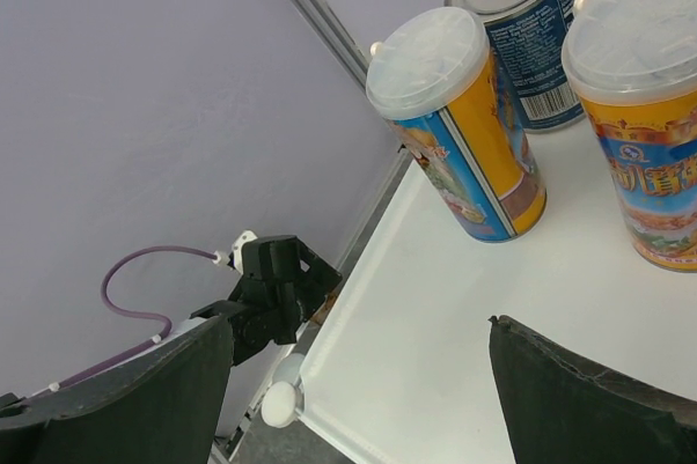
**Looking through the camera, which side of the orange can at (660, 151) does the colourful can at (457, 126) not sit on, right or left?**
Right.

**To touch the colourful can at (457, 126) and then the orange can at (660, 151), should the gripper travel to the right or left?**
Right.

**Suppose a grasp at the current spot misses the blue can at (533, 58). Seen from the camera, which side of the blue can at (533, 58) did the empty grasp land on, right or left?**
Left.

